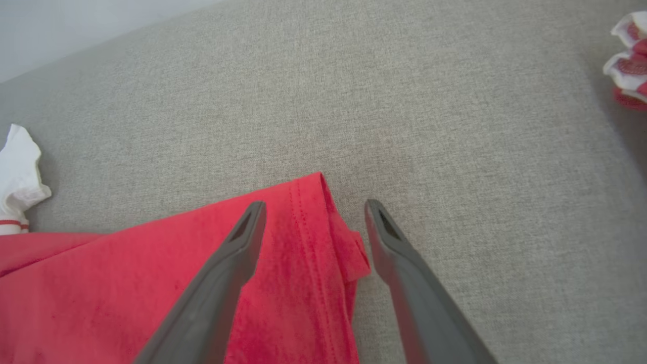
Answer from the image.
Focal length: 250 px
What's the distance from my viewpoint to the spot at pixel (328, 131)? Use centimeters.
16.1 centimeters.
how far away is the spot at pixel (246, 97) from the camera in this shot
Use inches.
7.3 inches.
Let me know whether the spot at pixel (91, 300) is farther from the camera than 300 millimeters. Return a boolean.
False
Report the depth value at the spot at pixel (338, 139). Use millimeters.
159 millimeters.
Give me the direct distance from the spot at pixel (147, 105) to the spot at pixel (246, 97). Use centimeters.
9.4 centimeters.
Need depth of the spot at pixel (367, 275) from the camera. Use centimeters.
13.3 centimeters.
